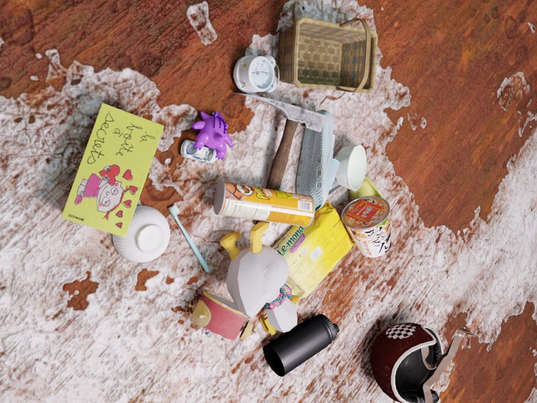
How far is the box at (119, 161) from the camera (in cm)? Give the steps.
Edges: (133, 114), (92, 227)
Physical size across the view: about 22.4 cm
Size in pixels = sqrt((133 - 92)^2 + (227 - 114)^2) = 120 px
Focal length: about 510 px
Distance = focal length * physical size / size in pixels = 510 * 22.4 / 120 = 95.2 cm
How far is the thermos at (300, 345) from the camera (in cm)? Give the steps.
Edges: (271, 368), (336, 324)
Physical size across the view: about 20.1 cm
Size in pixels = sqrt((336 - 271)^2 + (368 - 324)^2) = 78 px
Distance = focal length * physical size / size in pixels = 510 * 20.1 / 78 = 131.4 cm
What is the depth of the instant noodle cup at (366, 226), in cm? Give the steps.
Edges: (367, 196), (367, 257)
Physical size across the view: about 15.7 cm
Size in pixels = 257 - 196 = 61 px
Distance = focal length * physical size / size in pixels = 510 * 15.7 / 61 = 131.3 cm
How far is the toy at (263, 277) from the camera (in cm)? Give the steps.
Edges: (260, 222), (281, 332)
Physical size across the view: about 25.0 cm
Size in pixels = sqrt((281 - 260)^2 + (332 - 222)^2) = 112 px
Distance = focal length * physical size / size in pixels = 510 * 25.0 / 112 = 113.8 cm
